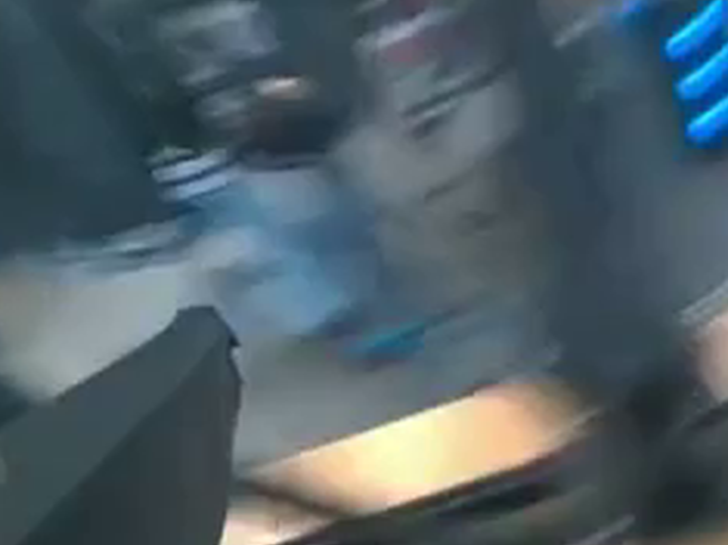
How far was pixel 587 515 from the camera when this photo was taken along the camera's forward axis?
624 millimetres

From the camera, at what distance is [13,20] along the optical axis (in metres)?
0.195

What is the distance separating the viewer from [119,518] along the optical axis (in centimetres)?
7.6

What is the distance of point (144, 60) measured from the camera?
212 millimetres

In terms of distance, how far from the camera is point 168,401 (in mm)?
85

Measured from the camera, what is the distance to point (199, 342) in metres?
0.098

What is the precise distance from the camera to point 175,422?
0.285 ft

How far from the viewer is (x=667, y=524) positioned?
23.76 inches

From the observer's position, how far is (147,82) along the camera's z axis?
0.705ft
